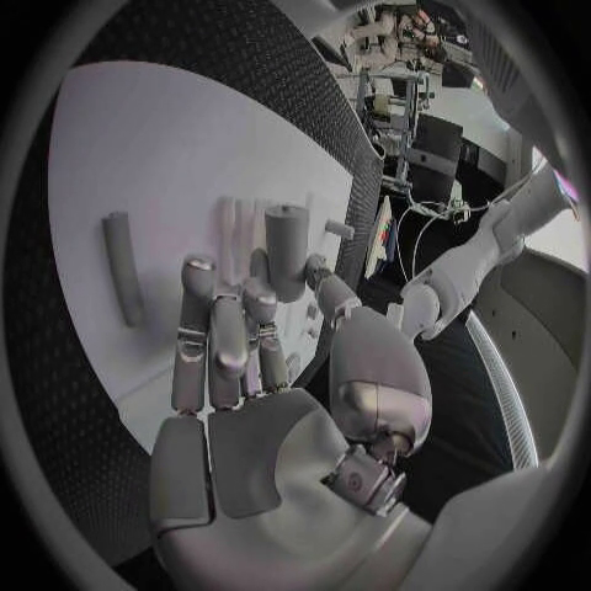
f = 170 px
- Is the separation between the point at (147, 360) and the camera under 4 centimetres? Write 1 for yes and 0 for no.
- 0
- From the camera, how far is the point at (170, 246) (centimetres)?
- About 8.8 centimetres.
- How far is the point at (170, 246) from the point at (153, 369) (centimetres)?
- Somewhere around 7.9 centimetres.
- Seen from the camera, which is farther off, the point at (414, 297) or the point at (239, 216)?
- The point at (414, 297) is further.
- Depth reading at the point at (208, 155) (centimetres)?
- Roughly 8.7 centimetres from the viewpoint.
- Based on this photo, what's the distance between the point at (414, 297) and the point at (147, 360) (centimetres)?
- Close to 40.4 centimetres.
